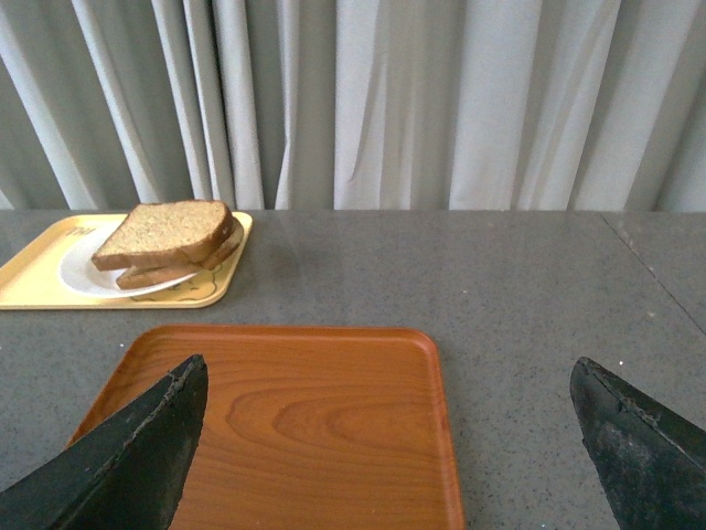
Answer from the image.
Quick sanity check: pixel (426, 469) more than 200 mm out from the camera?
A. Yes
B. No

A

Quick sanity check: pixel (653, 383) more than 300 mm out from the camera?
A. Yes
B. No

A

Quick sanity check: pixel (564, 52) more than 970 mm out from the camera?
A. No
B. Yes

A

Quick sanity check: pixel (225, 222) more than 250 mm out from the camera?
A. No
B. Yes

B

